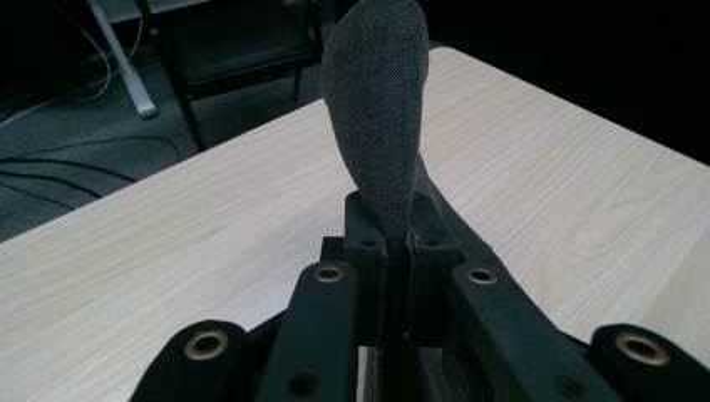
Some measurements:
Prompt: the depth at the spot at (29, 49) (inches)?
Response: 60.4 inches

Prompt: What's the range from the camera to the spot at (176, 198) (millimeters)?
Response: 376 millimeters

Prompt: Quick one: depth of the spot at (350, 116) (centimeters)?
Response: 9.0 centimeters

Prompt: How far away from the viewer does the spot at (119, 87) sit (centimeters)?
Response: 178.6 centimeters

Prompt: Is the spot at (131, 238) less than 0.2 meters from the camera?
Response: nope

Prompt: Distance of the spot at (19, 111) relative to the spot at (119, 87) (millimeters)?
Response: 428 millimeters

